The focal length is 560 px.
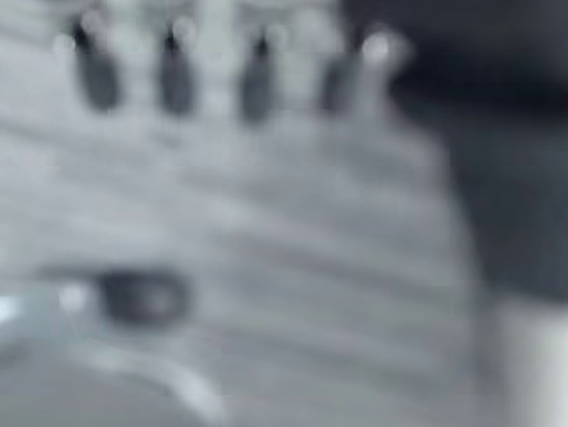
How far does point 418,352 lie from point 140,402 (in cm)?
50.3

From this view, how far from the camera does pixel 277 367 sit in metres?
0.62

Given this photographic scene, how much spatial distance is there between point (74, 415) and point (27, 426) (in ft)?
0.05

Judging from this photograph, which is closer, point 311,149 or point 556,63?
point 556,63

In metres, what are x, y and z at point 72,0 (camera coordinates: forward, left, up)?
(0.109, 0.040, 0.040)

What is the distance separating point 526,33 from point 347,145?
1.818 ft

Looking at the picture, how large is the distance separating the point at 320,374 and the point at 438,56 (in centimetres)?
56.2

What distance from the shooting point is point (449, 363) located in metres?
0.67

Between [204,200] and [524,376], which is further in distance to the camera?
[204,200]

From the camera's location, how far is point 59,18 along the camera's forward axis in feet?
0.36

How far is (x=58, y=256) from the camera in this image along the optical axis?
1.874 feet

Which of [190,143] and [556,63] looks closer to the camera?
[556,63]

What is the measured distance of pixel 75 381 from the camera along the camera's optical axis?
0.20 meters

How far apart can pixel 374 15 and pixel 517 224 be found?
0.06 metres

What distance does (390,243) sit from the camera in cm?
65.6

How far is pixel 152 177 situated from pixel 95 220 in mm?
76

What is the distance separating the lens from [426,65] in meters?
0.11

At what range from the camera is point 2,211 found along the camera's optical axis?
563mm

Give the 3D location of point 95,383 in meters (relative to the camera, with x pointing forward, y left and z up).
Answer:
(0.208, 0.074, -0.066)

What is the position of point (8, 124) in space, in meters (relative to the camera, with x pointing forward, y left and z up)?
(0.572, 0.286, 0.092)

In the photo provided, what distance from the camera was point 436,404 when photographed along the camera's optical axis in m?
0.66
